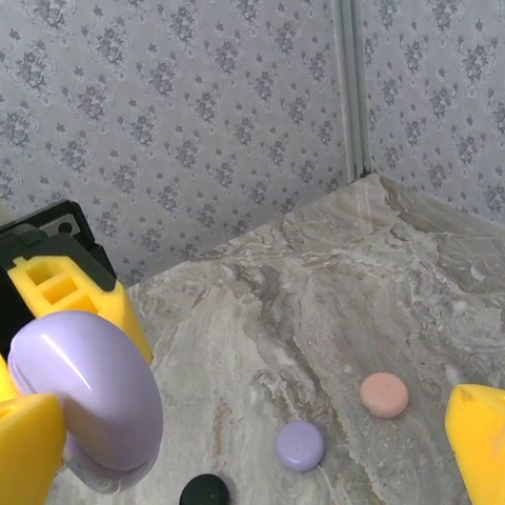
Query: Which should a helper touch first if told to work through the objects from left to right in this photo, the black disc at <205, 489> or the pink disc at <383, 394>?
Result: the black disc
Query: Taking the top-left corner as the origin, which would have the minimum y pixel coordinate, the pink disc at <383, 394> or the black disc at <205, 489>?
Result: the pink disc
Query: If you ran np.flipud on the photo, which side would the pink disc at <383, 394> appear on, left or right?
Result: right
